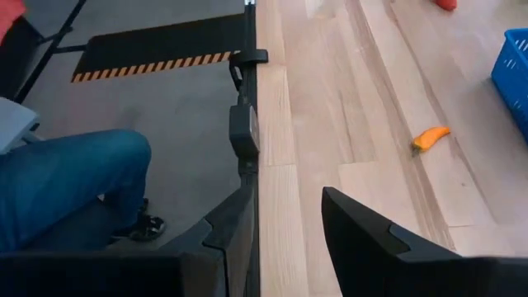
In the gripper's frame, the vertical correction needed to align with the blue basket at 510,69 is 36 millimetres up.
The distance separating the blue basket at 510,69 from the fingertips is 352 millimetres.
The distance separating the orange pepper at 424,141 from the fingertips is 255 millimetres.
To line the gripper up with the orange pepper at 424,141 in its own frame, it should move 168 millimetres to the right and 40 millimetres down.
